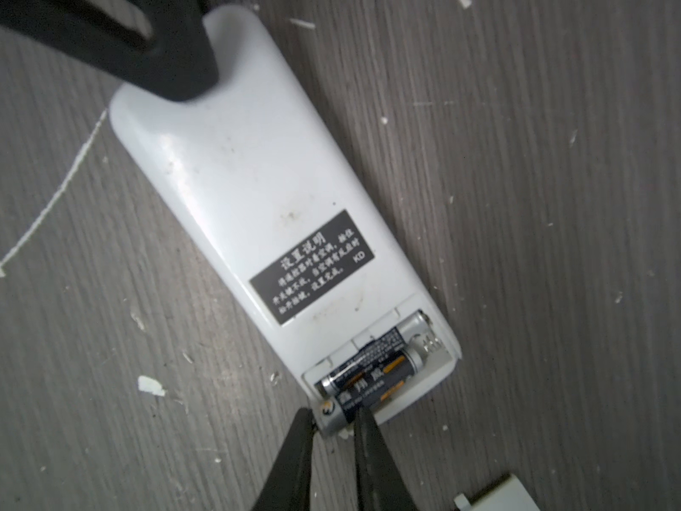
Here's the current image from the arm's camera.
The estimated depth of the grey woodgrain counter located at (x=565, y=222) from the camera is one hundred ten millimetres.
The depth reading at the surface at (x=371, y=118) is one hundred four millimetres.
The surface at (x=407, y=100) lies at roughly one hundred four millimetres from the camera.
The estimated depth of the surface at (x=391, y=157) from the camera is one hundred six millimetres.
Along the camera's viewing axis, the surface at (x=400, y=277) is ninety-six millimetres out.
